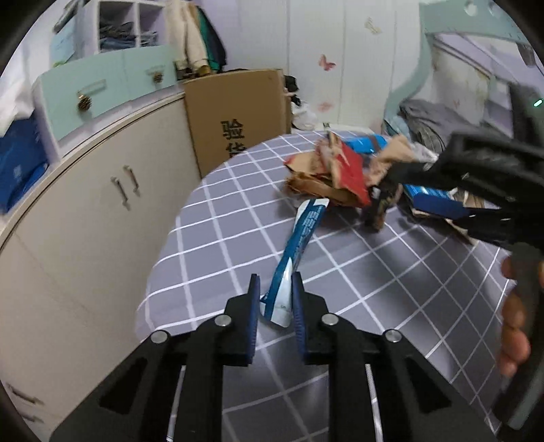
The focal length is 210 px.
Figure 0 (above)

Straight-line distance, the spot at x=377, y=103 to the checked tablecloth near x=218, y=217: 167.0 cm.
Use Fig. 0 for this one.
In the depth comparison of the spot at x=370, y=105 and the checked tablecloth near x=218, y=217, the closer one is the checked tablecloth near x=218, y=217.
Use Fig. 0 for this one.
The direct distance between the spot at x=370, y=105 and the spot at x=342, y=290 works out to 167.7 cm.
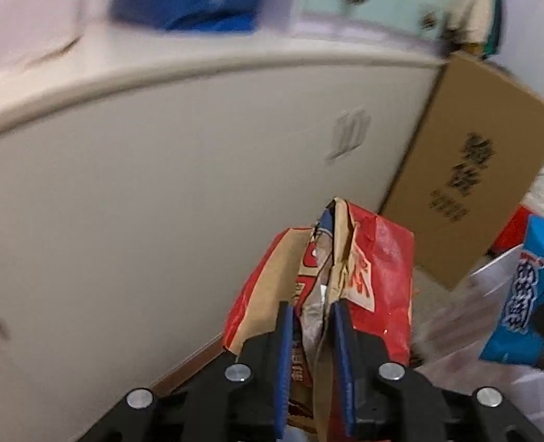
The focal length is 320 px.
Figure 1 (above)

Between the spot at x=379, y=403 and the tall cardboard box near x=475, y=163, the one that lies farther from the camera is the tall cardboard box near x=475, y=163.
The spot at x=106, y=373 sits 53.2 cm from the camera.
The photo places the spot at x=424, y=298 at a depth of 111.3 cm.
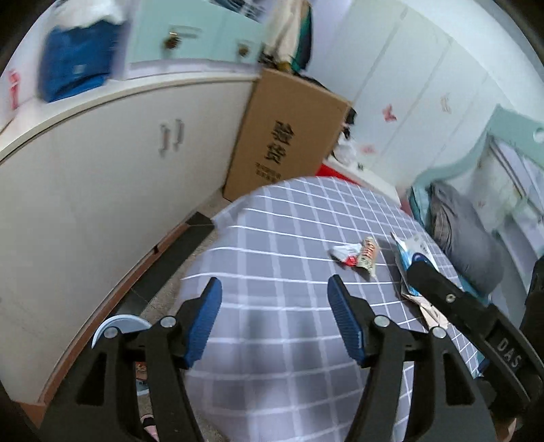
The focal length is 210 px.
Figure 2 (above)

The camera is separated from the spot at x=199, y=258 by 21.3 cm.
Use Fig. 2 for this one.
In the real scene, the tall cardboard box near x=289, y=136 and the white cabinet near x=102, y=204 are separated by 83.9 cm, point to point.
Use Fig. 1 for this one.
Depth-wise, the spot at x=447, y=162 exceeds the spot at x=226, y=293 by 26.5 cm.
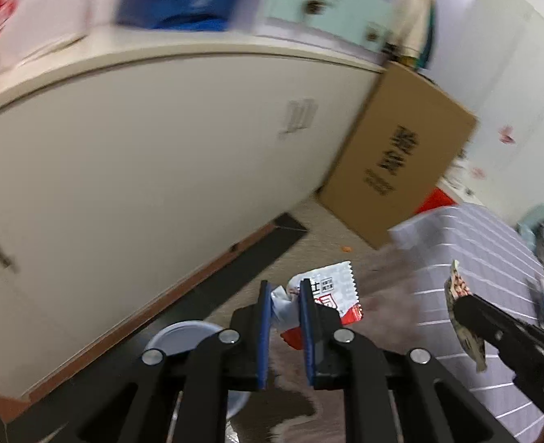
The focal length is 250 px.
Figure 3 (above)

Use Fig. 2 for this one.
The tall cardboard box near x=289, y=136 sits 94.3 cm from the camera.
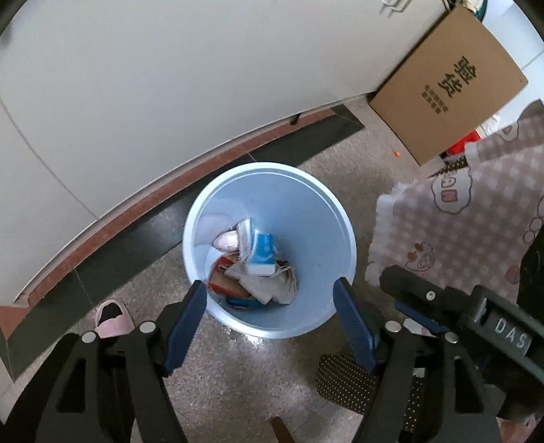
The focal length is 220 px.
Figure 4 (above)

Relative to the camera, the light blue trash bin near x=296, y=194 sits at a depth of 36.3 cm.
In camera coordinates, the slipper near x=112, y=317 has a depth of 35.8 cm.
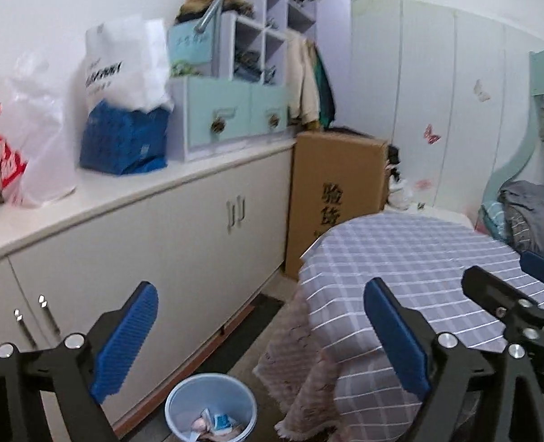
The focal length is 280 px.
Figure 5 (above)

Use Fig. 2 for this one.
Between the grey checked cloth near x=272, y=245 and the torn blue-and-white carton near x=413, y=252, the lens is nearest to the grey checked cloth.
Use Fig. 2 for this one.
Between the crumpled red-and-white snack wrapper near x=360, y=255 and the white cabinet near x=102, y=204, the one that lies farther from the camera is the white cabinet.
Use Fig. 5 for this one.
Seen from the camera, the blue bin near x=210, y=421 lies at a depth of 71.5 cm.
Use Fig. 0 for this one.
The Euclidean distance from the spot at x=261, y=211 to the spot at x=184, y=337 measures 15.5 cm.
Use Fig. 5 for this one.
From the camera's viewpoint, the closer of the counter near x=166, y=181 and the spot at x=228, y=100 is the counter near x=166, y=181.
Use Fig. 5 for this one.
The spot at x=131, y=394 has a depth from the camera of 69.6 cm.
